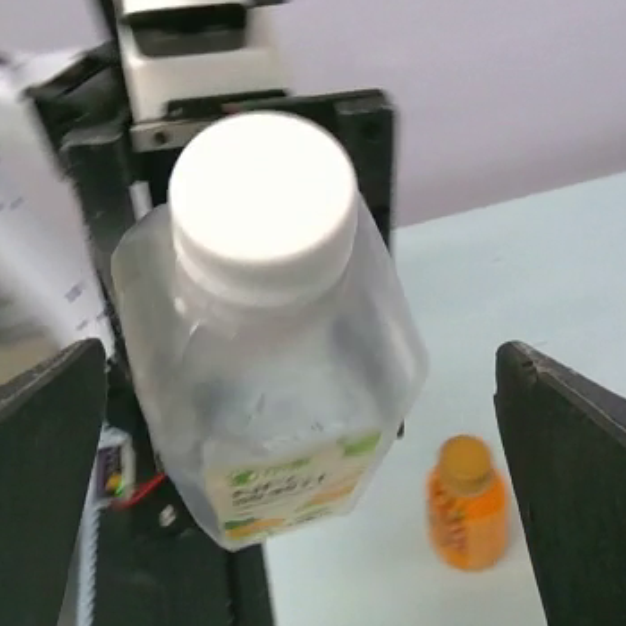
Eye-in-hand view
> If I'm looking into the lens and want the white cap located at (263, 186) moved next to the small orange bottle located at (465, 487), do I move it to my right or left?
Left.
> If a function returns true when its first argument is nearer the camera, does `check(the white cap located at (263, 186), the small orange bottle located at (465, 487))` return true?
Yes.
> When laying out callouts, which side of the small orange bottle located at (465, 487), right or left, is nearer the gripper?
Left.
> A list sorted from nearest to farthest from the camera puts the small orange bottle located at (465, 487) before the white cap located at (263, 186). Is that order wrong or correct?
Wrong.
